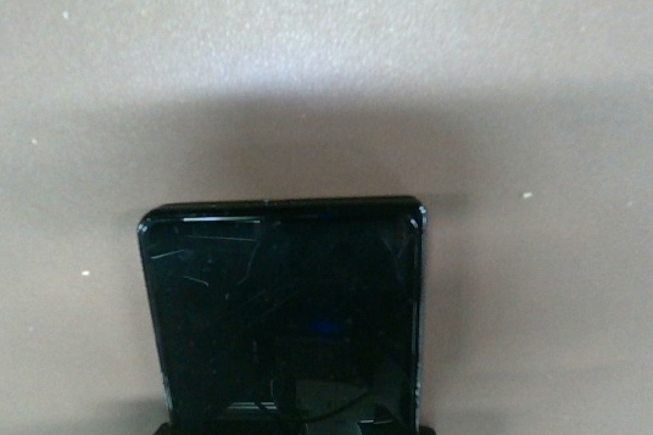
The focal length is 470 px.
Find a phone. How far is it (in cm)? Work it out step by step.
Location: (285, 302)
Edges: (165, 384), (419, 379)
Span in pixels = √((419 - 165)² + (384 - 379)²) = 254 px
Real span ≈ 6.9 cm
Depth = focal length × real span / span in pixels = 470 × 6.9 / 254 = 12.8 cm
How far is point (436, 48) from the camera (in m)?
0.109
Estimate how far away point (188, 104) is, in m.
0.114
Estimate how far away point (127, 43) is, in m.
0.110
